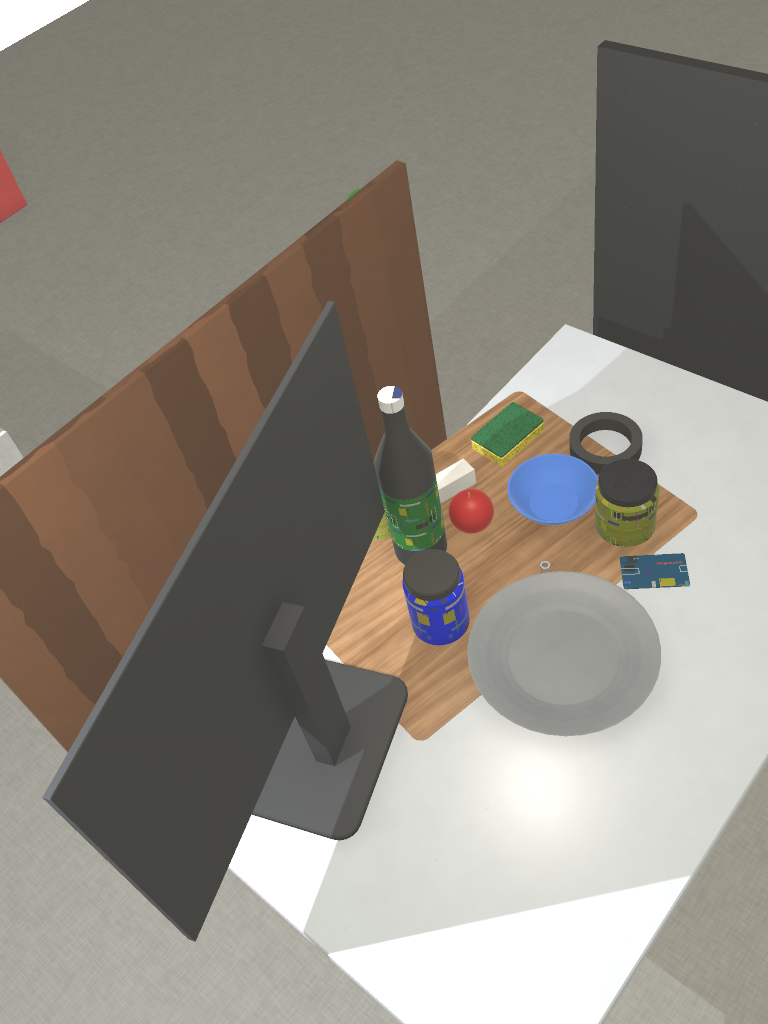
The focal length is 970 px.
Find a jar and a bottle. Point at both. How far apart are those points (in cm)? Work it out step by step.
Jar: at (436, 597), depth ≈ 119.7 cm
Bottle: at (407, 482), depth ≈ 122.8 cm
Gap in the image plane ≈ 14.7 cm
Depth gap = 122.8 - 119.7 = 3.1 cm
Straight-line distance = √(gap in the image plane² + depth gap²) = √(14.7² + 3.1²) = 15.0 cm
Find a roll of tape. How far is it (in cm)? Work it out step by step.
Position in the image: (605, 423)
Edge pixels: (570, 453), (639, 427)
Apparent size = √((639 - 570)² + (453 - 427)²) = 74 px
Physical size ≈ 11.0 cm
Depth = focal length × physical size / apparent size = 970 × 11.0 / 74 = 144.2 cm
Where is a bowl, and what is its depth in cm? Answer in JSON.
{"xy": [552, 489], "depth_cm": 141.6}
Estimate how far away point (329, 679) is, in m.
1.117
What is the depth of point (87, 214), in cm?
390.2
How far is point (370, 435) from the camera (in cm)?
193.1
